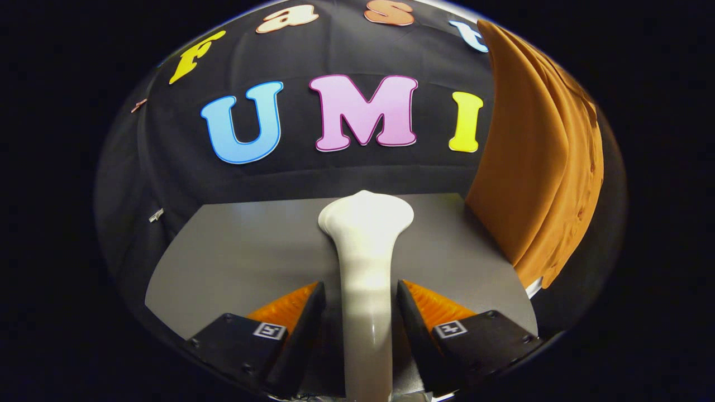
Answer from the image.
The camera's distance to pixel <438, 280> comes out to 16.5 cm.
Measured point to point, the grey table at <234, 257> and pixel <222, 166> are 56.6 cm apart.
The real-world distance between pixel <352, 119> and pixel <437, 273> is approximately 56.9 cm.
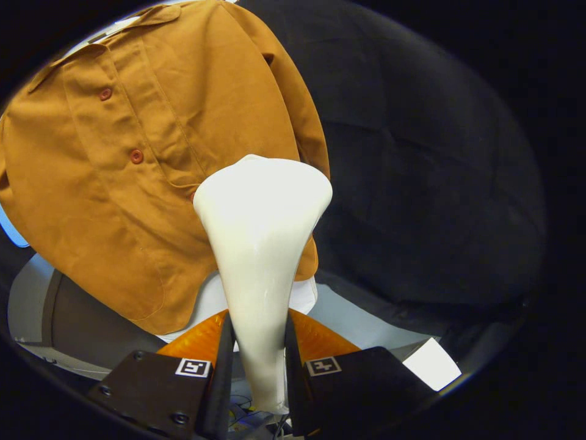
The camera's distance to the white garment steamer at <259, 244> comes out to 11.7 cm.
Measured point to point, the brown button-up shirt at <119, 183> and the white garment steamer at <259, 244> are 17.4 cm apart.
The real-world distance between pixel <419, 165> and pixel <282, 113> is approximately 48.3 cm.
